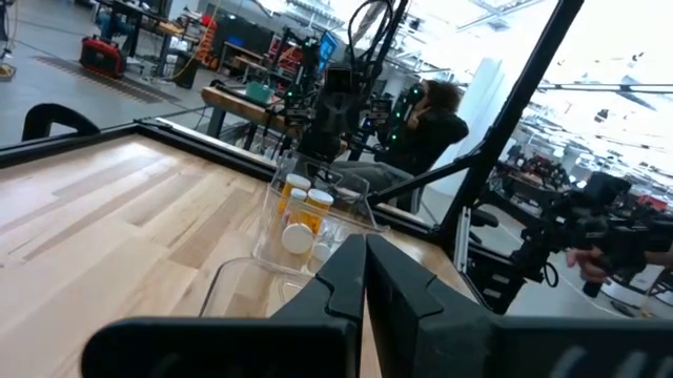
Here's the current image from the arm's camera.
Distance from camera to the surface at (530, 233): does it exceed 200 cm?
No.
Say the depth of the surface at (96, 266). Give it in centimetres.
33.6 cm.
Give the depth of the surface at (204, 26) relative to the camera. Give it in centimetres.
475.8 cm.
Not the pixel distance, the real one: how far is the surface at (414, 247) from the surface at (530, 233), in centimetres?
33.7 cm.
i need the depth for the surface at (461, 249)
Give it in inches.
29.4 in.
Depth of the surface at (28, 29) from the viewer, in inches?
184.1 in.
